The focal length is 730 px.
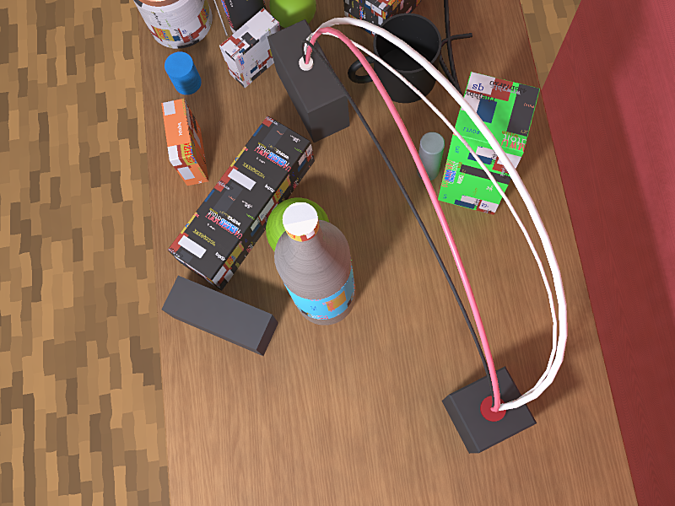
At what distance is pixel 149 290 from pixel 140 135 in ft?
1.361

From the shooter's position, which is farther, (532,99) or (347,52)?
(347,52)

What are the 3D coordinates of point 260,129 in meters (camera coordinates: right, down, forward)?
(-0.096, -0.153, 0.899)

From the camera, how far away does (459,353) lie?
2.870 ft

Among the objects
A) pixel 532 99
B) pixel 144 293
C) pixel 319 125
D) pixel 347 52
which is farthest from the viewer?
pixel 144 293

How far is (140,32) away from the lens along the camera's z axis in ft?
3.348

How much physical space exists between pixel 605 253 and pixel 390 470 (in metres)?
0.677

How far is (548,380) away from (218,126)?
554 mm

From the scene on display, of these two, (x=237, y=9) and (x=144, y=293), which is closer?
(x=237, y=9)

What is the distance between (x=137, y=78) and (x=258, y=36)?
1101 mm

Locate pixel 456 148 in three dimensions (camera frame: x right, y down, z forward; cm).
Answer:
(12.6, -11.1, 76.7)

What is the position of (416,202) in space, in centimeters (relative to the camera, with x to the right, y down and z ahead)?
(10.1, -6.4, 93.0)

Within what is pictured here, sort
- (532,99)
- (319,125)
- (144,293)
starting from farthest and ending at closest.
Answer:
(144,293)
(319,125)
(532,99)

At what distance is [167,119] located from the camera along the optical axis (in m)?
0.886

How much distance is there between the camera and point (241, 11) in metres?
0.943

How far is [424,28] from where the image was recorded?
928 millimetres

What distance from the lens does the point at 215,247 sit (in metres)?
0.860

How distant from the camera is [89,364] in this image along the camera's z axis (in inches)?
67.66

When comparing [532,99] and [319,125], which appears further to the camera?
[319,125]

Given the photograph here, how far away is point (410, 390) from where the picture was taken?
86.6cm

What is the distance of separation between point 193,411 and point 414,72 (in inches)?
19.39

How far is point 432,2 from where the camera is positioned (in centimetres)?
100.8

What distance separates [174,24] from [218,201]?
25.7 cm
